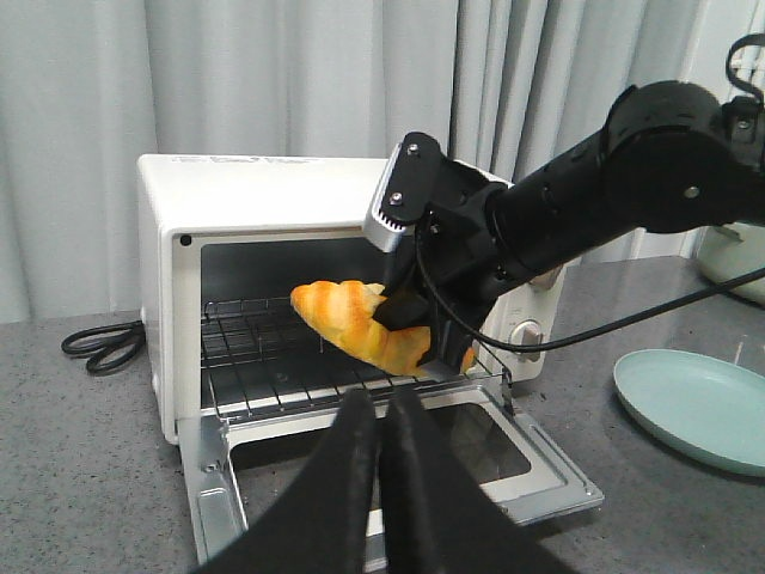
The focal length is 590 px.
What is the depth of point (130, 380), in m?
0.562
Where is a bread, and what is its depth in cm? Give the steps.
Location: (338, 310)
Opposite edges: (347, 353), (381, 286)
Size in the image = √((381 − 347)² + (353 − 286)²) = 75 px
Real size ≈ 5.9 cm
Distance = focal length × real size ÷ size in the image = 590 × 5.9 ÷ 75 = 46.4 cm
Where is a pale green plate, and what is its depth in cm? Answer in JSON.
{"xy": [699, 403], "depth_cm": 62.9}
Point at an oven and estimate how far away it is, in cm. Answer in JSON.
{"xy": [240, 230], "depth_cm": 40.0}
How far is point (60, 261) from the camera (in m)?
0.646
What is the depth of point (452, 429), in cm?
49.6
